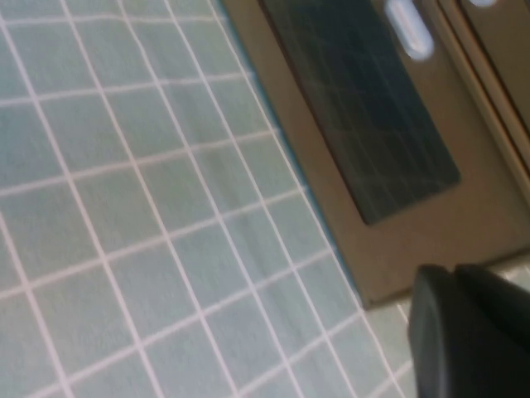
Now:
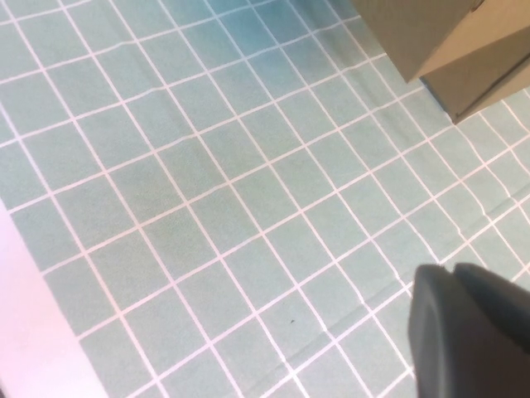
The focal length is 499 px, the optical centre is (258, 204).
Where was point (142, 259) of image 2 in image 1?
out of view
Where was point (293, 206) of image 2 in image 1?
out of view
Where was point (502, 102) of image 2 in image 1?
hidden
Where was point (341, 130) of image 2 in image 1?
[204, 314]
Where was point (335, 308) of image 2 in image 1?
out of view
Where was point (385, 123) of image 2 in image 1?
[270, 303]
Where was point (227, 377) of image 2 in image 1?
out of view
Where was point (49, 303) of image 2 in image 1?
out of view
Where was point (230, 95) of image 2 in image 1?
[23, 243]
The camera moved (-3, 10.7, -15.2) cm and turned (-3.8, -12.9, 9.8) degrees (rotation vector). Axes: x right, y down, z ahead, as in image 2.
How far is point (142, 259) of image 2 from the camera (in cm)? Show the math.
In image 1: out of view, so can't triangulate
Estimated depth ≈ 34.2 cm
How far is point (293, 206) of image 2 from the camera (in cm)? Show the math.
In image 1: out of view, so can't triangulate
Estimated depth ≈ 39.3 cm
